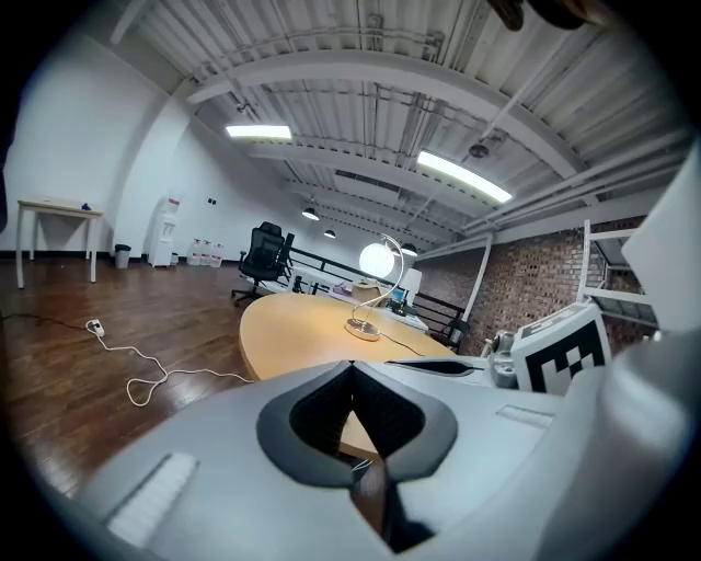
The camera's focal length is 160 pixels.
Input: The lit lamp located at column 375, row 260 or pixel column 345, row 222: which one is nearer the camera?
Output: The lit lamp located at column 375, row 260.
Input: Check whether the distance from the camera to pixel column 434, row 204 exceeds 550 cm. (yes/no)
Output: No.
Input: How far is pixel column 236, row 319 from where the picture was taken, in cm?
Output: 163.6 cm.
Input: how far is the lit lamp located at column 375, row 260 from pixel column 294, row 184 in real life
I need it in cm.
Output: 525.0 cm.
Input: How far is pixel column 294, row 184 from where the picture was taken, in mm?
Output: 4578 mm.
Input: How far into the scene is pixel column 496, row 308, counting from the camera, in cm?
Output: 208.9 cm.
